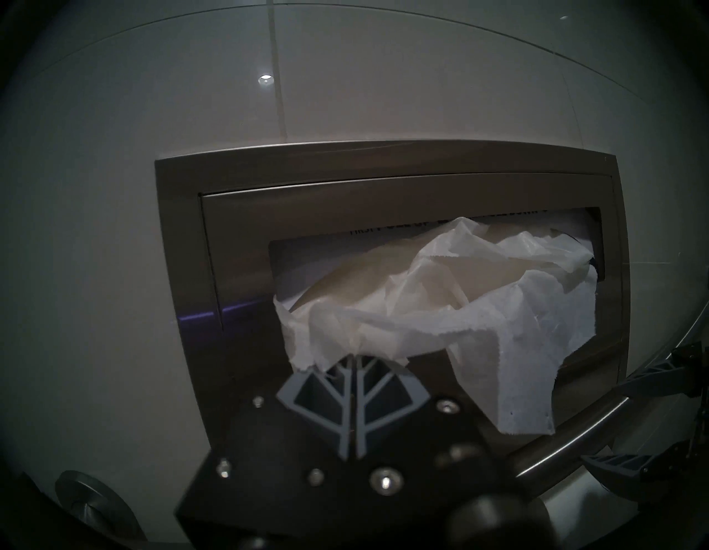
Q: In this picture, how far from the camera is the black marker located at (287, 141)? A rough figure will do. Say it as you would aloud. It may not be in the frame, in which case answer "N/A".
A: N/A
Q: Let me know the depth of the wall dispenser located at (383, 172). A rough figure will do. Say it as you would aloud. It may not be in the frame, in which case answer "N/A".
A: Eighteen centimetres.
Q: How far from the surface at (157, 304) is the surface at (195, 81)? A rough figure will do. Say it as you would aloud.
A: Fifteen centimetres.
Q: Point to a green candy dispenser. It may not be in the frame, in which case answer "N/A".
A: N/A
